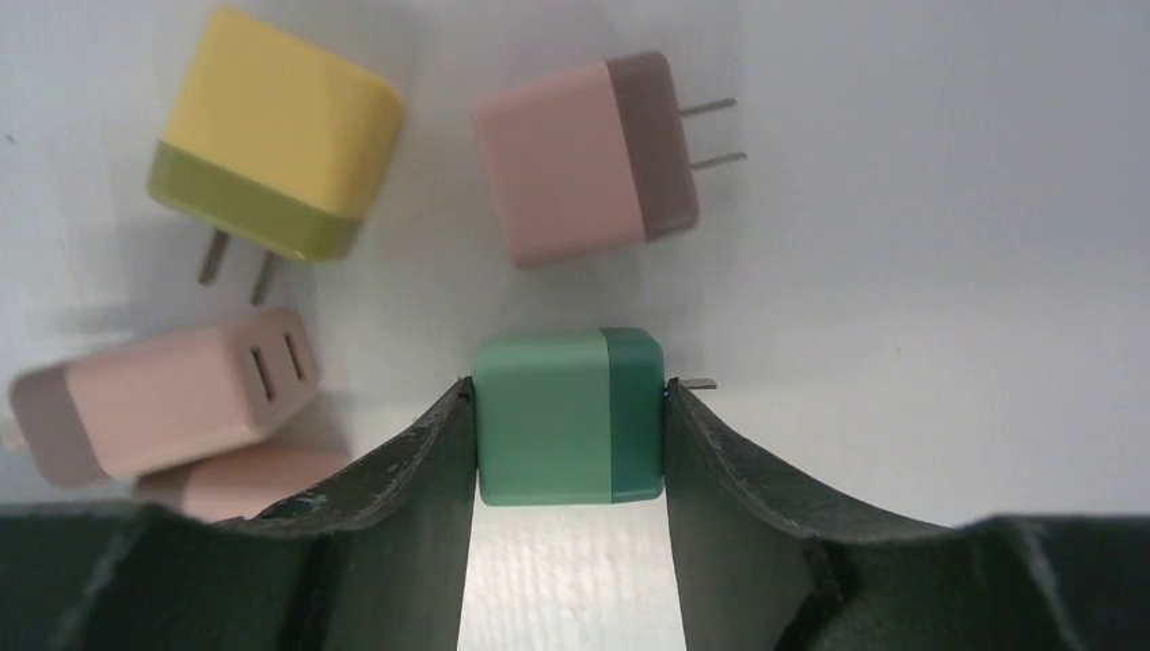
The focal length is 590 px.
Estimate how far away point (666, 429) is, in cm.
13.3
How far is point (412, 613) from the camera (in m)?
0.08
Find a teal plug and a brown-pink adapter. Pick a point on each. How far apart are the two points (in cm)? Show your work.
Teal plug: at (568, 387), depth ≈ 13.7 cm
Brown-pink adapter: at (157, 403), depth ≈ 11.9 cm
Offset in the image plane ≈ 8.4 cm
Depth offset = 13.7 - 11.9 = 1.8 cm
Total distance = √(offset in the image plane² + depth offset²) = √(8.4² + 1.8²) = 8.6 cm
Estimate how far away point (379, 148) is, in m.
0.14
